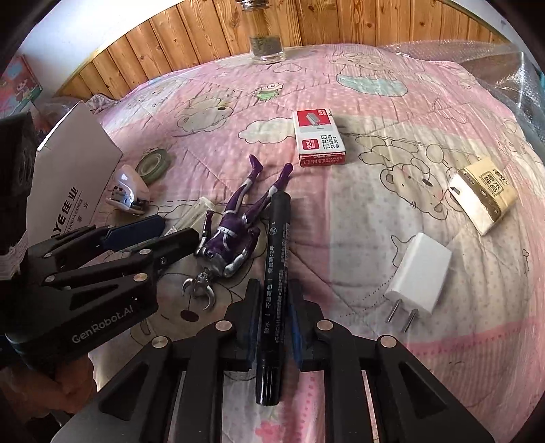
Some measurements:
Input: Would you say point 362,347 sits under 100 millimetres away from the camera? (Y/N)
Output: Y
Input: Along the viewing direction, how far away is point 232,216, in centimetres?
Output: 14.2
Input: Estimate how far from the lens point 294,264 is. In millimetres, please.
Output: 129
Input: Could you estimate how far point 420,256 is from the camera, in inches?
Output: 3.9
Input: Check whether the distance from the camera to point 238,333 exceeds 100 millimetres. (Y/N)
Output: N
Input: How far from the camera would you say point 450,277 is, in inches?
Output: 4.0
